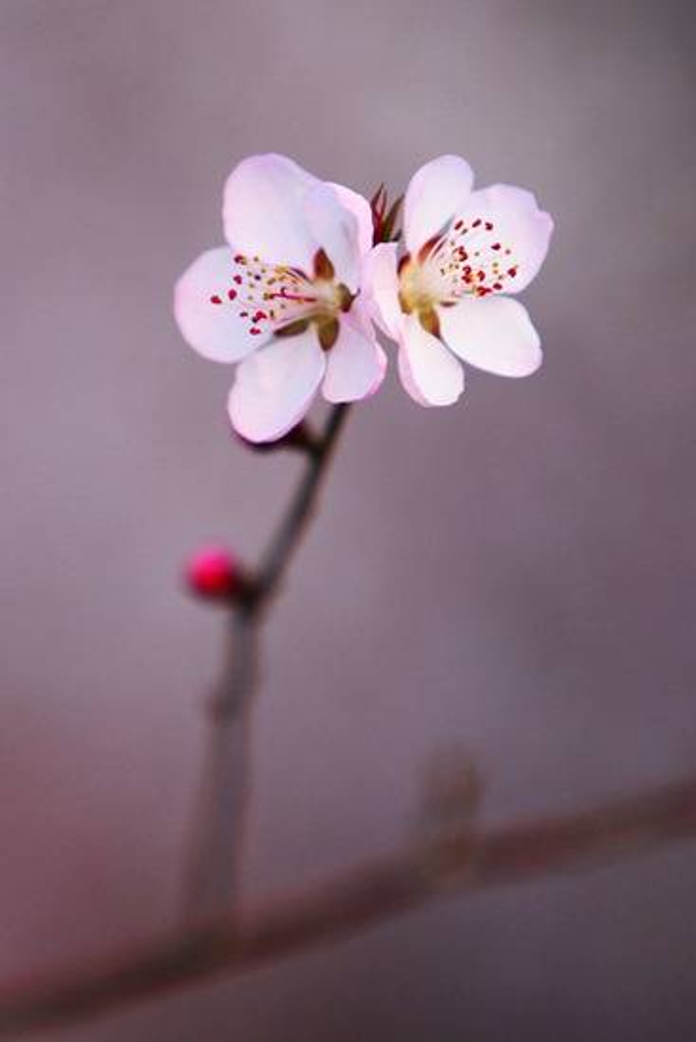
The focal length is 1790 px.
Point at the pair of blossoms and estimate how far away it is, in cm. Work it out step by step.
Pixel: (361, 288)
Endpoints: (179, 315), (543, 258)
Size in pixels = sqrt((543 - 179)^2 + (315 - 258)^2) = 368 px
Actual size ≈ 4.5 cm
Depth = focal length * actual size / size in pixels = 1790 * 4.5 / 368 = 21.9 cm
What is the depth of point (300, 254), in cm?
21.8
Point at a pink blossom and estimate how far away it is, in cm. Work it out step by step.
Pixel: (285, 298)
Endpoints: (281, 158), (285, 431)
Size in pixels = sqrt((285 - 281)^2 + (431 - 158)^2) = 273 px
Actual size ≈ 3.3 cm
Depth = focal length * actual size / size in pixels = 1790 * 3.3 / 273 = 21.6 cm
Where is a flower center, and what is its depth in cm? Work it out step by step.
Pixel: (287, 298)
Endpoints: (211, 296), (349, 307)
Size in pixels = sqrt((349 - 211)^2 + (307 - 296)^2) = 138 px
Actual size ≈ 1.7 cm
Depth = focal length * actual size / size in pixels = 1790 * 1.7 / 138 = 22.1 cm
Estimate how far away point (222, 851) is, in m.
0.260
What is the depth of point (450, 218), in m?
0.222
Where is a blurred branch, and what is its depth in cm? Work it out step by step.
Pixel: (239, 698)
Endpoints: (190, 921), (334, 406)
Size in pixels = sqrt((334 - 190)^2 + (921 - 406)^2) = 535 px
Actual size ≈ 7.5 cm
Depth = focal length * actual size / size in pixels = 1790 * 7.5 / 535 = 25.1 cm
